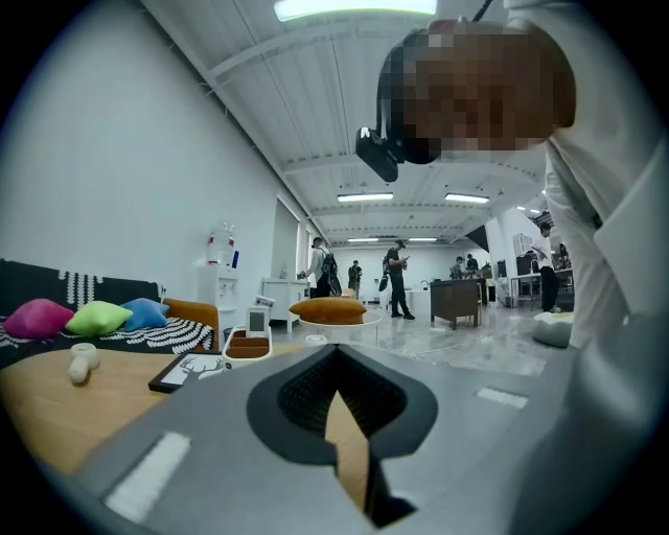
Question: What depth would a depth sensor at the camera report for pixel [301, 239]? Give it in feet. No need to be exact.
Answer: Somewhere near 14 ft.

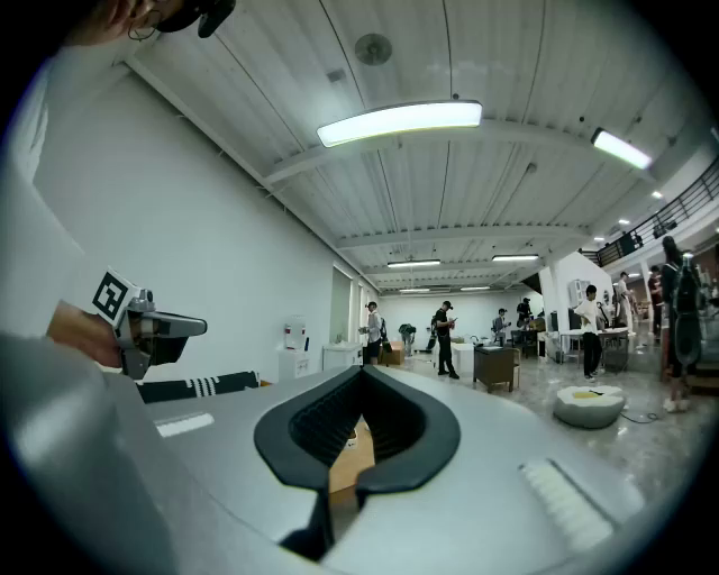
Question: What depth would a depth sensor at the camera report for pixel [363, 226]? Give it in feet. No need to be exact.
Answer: Somewhere near 10 ft.

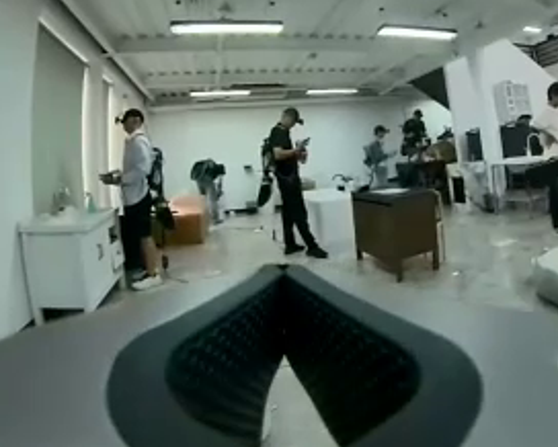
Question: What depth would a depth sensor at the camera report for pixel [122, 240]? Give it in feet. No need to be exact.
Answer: Somewhere near 10 ft.

